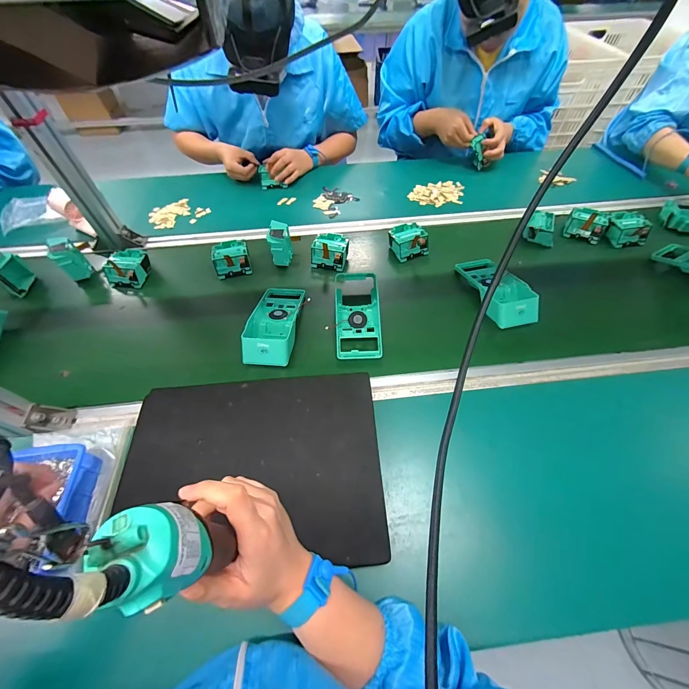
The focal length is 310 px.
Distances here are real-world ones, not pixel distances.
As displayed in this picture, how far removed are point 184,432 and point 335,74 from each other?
981 millimetres

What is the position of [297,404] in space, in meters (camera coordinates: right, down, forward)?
(-0.071, 0.090, 0.464)

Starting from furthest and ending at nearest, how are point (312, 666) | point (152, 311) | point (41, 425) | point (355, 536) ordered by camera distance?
point (152, 311) → point (41, 425) → point (355, 536) → point (312, 666)

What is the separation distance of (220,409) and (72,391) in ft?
1.332

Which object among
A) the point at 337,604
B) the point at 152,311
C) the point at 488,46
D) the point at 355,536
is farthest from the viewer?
the point at 488,46

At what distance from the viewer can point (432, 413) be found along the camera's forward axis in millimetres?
478

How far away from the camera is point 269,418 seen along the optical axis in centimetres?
45.3

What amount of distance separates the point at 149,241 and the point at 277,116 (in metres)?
0.494

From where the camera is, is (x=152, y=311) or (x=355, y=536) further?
(x=152, y=311)

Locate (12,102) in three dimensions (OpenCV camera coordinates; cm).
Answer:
(-53.4, -38.8, 49.2)

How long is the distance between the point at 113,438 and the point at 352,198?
750 mm

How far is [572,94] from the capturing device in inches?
53.48

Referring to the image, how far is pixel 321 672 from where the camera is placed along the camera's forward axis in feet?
0.842

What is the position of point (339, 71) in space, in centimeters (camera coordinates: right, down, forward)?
(-1.4, -75.8, 85.0)

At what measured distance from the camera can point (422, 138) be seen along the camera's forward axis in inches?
37.69

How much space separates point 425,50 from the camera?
0.832 meters

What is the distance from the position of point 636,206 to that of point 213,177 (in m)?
1.112

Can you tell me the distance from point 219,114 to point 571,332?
3.415ft

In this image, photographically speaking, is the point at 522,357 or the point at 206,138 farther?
the point at 206,138

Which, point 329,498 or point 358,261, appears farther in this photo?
point 358,261

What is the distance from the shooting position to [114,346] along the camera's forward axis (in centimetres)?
67.5

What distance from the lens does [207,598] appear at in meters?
0.228

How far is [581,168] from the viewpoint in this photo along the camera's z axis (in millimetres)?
979
